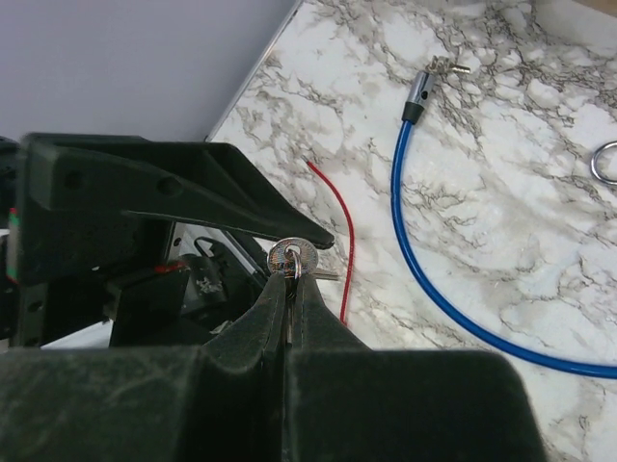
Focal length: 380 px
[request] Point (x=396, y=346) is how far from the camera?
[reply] It's 17.9 in away.
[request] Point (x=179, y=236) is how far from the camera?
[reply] It's 8.8 in away.
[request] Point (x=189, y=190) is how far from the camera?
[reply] It's 6.1 in away.
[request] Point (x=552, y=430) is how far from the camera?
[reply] It's 14.6 in away.
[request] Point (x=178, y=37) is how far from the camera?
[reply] It's 21.9 in away.
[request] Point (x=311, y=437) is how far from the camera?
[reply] It's 1.2 in away.
